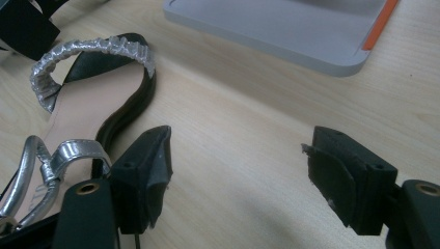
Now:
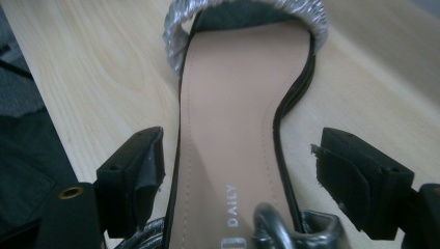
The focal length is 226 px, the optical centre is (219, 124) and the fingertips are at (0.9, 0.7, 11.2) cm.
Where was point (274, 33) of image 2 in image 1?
[122, 71]
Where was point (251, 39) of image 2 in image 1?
[107, 78]
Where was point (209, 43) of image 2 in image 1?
[74, 87]
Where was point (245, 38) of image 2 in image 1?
[102, 79]
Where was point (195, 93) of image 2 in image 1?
[60, 120]
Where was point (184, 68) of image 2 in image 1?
[54, 107]
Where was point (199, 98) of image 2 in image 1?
[62, 122]
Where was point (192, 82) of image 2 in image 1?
[59, 114]
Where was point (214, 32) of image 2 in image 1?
[79, 80]
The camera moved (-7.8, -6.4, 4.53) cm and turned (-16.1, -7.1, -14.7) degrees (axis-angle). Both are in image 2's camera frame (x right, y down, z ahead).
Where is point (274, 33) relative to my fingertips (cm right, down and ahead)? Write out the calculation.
Match in image 1: (122, 71)
Lens distortion: small
Corrected for the turn = (122, 71) rotated by (16.1, 7.1, 14.7) degrees = (170, -21)
Disparity in x = 170 - 274 = -104 px
Pixels from centre = 170 - 219 = -49 px
Depth = (focal length * move right - pixels from centre * move ahead) / disparity = (226 * (-7.8) - (-49) * 4.53) / (-104) = (-1762.8 - (-221.97)) / (-104) = -1540.83 / (-104) = 14.8 cm
Right of the camera = (x - centre x) * depth / focal length = (274 - 219) * 14.8 / 226 = 3.6 cm
Down from the camera = (y - centre y) * depth / focal length = (33 - 124) * 14.8 / 226 = -6.0 cm
From the fingertips = (right, down, depth) - fingertips = (3.6, -6.0, 14.8) - (0.9, 0.7, 11.2) = (2.7, -6.7, 3.6) cm
Would the fingertips close on that exact spot? no
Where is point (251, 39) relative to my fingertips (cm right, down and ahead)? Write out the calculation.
Match in image 1: (107, 78)
Lens distortion: small
Corrected for the turn = (107, 78) rotated by (16.1, 7.1, 14.7) degrees = (153, -16)
Disparity in x = 153 - 251 = -98 px
Pixels from centre = 153 - 219 = -66 px
Depth = (focal length * move right - pixels from centre * move ahead) / disparity = (226 * (-7.8) - (-66) * 4.53) / (-98) = (-1762.8 - (-298.98)) / (-98) = -1463.82 / (-98) = 14.9 cm
Right of the camera = (x - centre x) * depth / focal length = (251 - 219) * 14.9 / 226 = 2.1 cm
Down from the camera = (y - centre y) * depth / focal length = (39 - 124) * 14.9 / 226 = -5.6 cm
From the fingertips = (right, down, depth) - fingertips = (2.1, -5.6, 14.9) - (0.9, 0.7, 11.2) = (1.2, -6.3, 3.7) cm
Would the fingertips close on that exact spot? no
